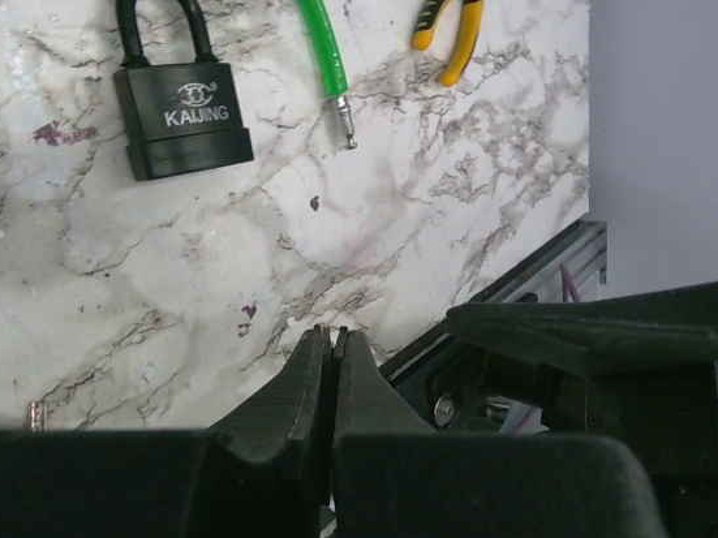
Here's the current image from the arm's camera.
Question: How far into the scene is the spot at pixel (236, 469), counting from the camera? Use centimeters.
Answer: Close to 4.2 cm.

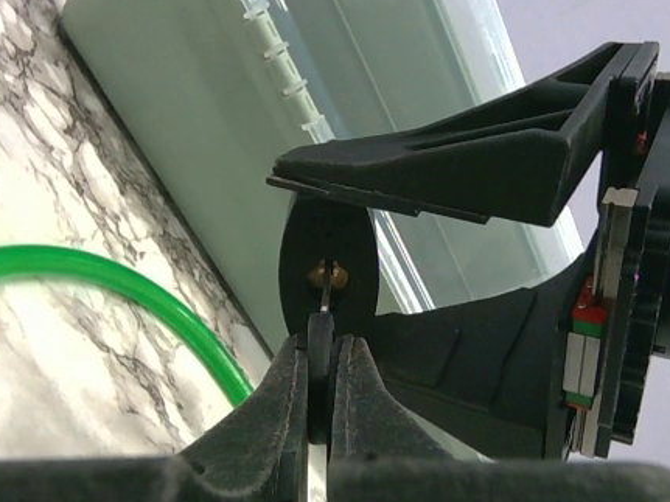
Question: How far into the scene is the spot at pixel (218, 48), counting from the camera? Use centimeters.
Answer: Close to 31.5 cm.

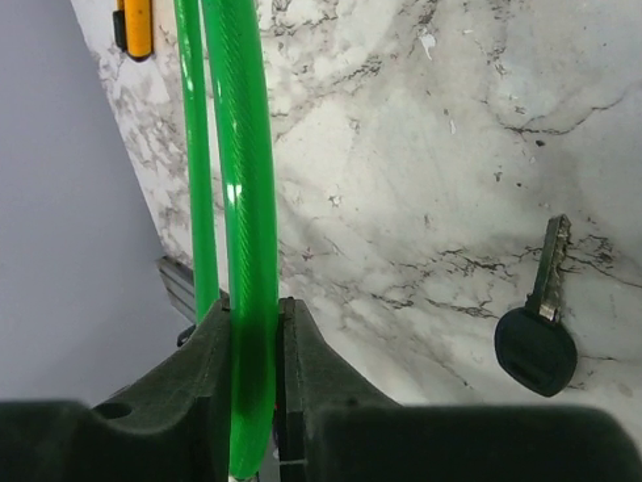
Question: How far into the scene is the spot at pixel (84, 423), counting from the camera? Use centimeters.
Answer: Close to 3.8 cm.

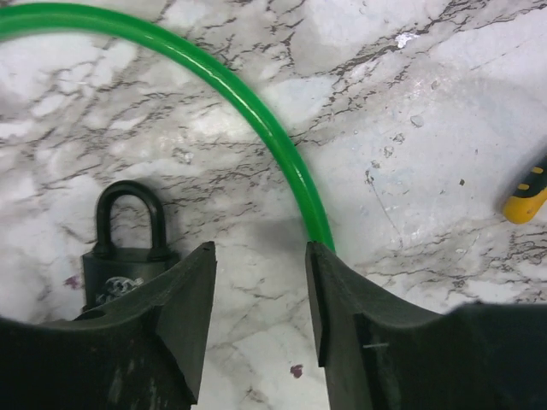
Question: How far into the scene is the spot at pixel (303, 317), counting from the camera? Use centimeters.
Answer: Close to 19.1 cm.

